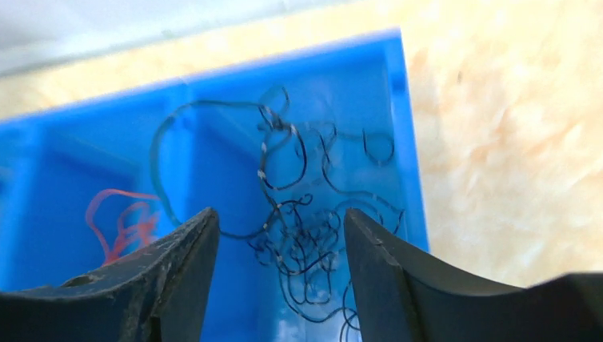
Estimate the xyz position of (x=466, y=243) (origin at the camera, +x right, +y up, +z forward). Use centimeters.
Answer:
(12.3, -5.4, 26.2)

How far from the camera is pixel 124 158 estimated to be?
34.6 cm

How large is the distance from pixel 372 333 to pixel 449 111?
238 mm

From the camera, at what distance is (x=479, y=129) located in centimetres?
28.3

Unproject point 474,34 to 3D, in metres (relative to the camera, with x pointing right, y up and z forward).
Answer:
(0.153, 0.121, 0.307)

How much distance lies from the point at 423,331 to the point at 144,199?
0.35m

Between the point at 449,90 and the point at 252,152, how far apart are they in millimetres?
181

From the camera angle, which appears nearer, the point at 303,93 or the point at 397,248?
the point at 397,248

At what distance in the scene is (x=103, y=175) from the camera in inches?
13.37

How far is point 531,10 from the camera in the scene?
0.980 feet

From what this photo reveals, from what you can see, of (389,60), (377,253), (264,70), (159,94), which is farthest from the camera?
(159,94)

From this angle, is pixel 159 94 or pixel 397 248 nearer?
pixel 397 248

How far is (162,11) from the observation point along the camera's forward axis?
42.9 centimetres

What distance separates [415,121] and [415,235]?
0.515 ft

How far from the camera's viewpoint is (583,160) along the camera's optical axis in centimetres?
25.4

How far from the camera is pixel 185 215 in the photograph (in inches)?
8.59

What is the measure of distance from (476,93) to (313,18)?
18.2 centimetres

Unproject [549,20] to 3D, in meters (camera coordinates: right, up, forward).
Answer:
(0.208, 0.126, 0.291)

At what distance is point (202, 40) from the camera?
41.0cm

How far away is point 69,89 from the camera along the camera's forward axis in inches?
18.07

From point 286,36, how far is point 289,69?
6.78 inches

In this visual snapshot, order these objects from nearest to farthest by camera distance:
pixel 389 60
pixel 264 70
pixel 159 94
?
pixel 389 60 → pixel 264 70 → pixel 159 94

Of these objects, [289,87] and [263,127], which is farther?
[263,127]
